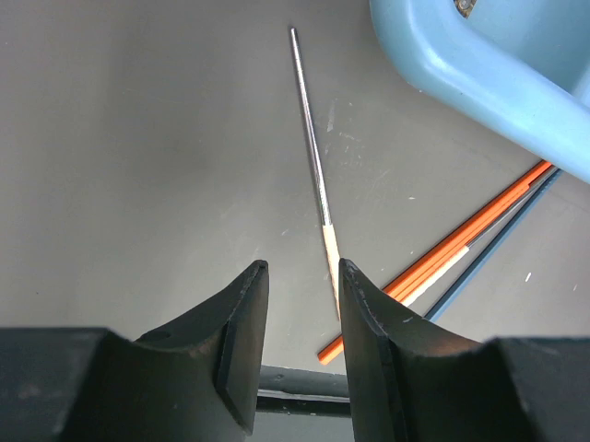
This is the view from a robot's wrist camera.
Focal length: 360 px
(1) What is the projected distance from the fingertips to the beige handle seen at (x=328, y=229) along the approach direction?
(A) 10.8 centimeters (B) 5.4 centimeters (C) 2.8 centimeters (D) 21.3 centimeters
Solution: B
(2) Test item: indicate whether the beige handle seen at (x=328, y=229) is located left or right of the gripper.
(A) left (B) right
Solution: B
